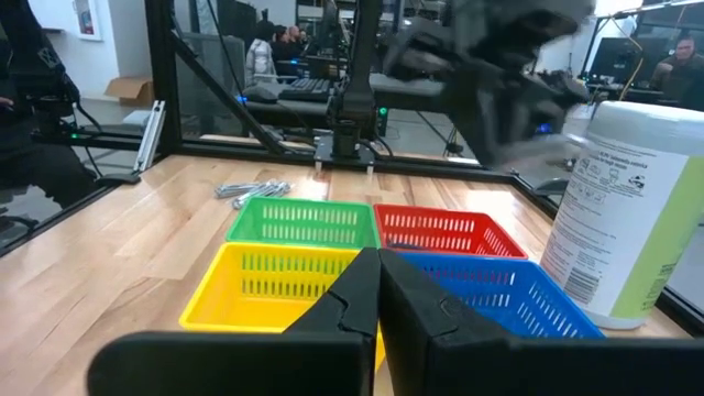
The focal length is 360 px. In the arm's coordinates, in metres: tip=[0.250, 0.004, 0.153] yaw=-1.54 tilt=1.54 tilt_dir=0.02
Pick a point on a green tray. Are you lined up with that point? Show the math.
Green tray: at (277, 220)
Where the gripper would land if it went straight down: below the picture
Offset right in the picture ≈ -0.086 m
Offset up in the picture ≈ 0.309 m
Picture right, in the arm's axes = (cos(yaw), sin(yaw)) = (cos(-1.54), sin(-1.54)) = (0.031, -1.000)
Picture up, in the arm's axes = (-sin(yaw), cos(yaw)) = (1.000, 0.031)
Move = offset right × picture right + offset up × picture up = -0.086 × (0.031, -1.000) + 0.309 × (1.000, 0.031) = (0.306, 0.096) m
New position = tip + move = (0.250, 0.004) + (0.306, 0.096) = (0.556, 0.100) m
Distance to move = √(0.306² + 0.096²) = 0.321 m
Lined up (within 0.02 m)? 0.321 ≥ 0.02, so no
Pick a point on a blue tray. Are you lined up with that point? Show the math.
Blue tray: at (507, 287)
Where the gripper would land if it went straight down: below the picture
Offset right in the picture ≈ 0.164 m
Offset up in the picture ≈ 0.204 m
Picture right, in the arm's axes = (cos(yaw), sin(yaw)) = (cos(-1.54), sin(-1.54)) = (0.031, -1.000)
Picture up, in the arm's axes = (-sin(yaw), cos(yaw)) = (1.000, 0.031)
Move = offset right × picture right + offset up × picture up = 0.164 × (0.031, -1.000) + 0.204 × (1.000, 0.031) = (0.209, -0.158) m
New position = tip + move = (0.250, 0.004) + (0.209, -0.158) = (0.459, -0.154) m
Distance to move = √(0.209² + (-0.158)²) = 0.262 m
Lined up (within 0.02 m)? 0.262 ≥ 0.02, so no
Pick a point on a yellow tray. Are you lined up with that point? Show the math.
Yellow tray: at (265, 282)
Where the gripper would land if it went straight down: below the picture
Offset right in the picture ≈ -0.076 m
Offset up in the picture ≈ 0.193 m
Picture right, in the arm's axes = (cos(yaw), sin(yaw)) = (cos(-1.54), sin(-1.54)) = (0.031, -1.000)
Picture up, in the arm's axes = (-sin(yaw), cos(yaw)) = (1.000, 0.031)
Move = offset right × picture right + offset up × picture up = -0.076 × (0.031, -1.000) + 0.193 × (1.000, 0.031) = (0.191, 0.082) m
New position = tip + move = (0.250, 0.004) + (0.191, 0.082) = (0.441, 0.086) m
Distance to move = √(0.191² + 0.082²) = 0.208 m
Lined up (within 0.02 m)? 0.208 ≥ 0.02, so no
